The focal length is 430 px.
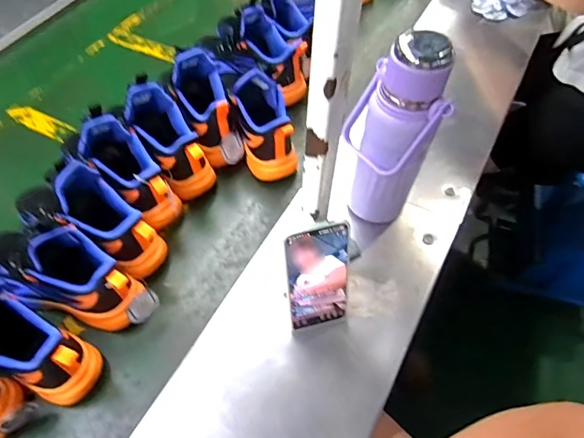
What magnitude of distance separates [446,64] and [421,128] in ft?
0.231

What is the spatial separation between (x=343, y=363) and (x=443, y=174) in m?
0.365

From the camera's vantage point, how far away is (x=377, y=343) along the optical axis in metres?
0.559

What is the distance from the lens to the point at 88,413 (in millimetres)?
506

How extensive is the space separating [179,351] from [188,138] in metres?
0.311

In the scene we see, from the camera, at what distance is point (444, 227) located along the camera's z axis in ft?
2.160

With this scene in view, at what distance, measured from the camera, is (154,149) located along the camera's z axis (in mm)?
662

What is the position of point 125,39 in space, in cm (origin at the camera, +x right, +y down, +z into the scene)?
(-38.4, -40.8, 100.2)

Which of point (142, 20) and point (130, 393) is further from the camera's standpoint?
point (142, 20)

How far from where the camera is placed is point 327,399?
51.2 cm

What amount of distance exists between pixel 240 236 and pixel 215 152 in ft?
0.503

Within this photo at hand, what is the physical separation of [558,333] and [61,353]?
1304 millimetres

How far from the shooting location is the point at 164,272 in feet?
2.101

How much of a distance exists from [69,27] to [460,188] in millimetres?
919

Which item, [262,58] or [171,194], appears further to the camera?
[262,58]

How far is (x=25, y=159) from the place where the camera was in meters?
0.882

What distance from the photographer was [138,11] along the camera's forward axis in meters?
1.057

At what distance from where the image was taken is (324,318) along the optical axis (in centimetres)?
55.4

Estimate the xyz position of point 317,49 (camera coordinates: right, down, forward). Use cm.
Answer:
(1.7, -12.0, 32.5)

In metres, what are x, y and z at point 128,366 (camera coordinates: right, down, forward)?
(-0.218, 0.196, 0.547)

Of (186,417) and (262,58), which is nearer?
(186,417)

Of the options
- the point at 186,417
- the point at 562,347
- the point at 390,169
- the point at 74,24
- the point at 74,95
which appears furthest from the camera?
the point at 562,347

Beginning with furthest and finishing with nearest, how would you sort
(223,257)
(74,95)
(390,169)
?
(74,95) → (223,257) → (390,169)
